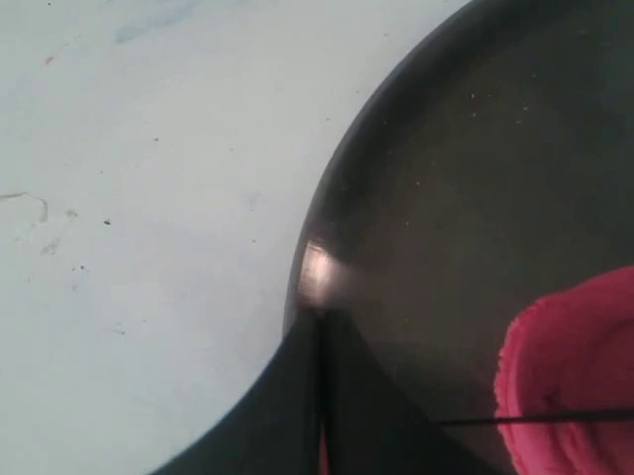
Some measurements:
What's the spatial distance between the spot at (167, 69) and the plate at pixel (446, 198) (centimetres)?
approx. 14.1 centimeters
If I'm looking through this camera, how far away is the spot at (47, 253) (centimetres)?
approx. 20.4 centimeters
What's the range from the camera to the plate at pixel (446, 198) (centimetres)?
approx. 15.2 centimeters
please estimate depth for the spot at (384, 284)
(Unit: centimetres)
approx. 14.8 centimeters
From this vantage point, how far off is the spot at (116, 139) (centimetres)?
approx. 21.5 centimeters
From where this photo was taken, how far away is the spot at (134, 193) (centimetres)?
approx. 20.1 centimeters
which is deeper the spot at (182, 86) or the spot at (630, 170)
the spot at (182, 86)
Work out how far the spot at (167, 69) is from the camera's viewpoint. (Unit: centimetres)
approx. 22.1 centimeters
